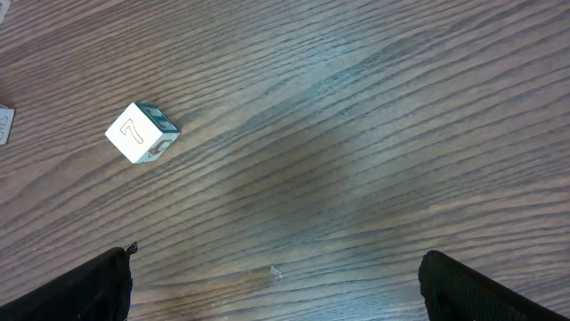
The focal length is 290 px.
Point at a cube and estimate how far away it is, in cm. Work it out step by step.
Location: (143, 132)
Edge pixels: (122, 153), (162, 113)
Span in the image = sqrt((162 - 122)^2 + (153 - 113)^2) = 57 px
True span ≈ 3.9 cm
Distance = focal length * true span / span in the image = 290 * 3.9 / 57 = 19.8 cm
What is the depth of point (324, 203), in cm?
21.3
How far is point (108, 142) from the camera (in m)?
0.224
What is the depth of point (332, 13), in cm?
19.9
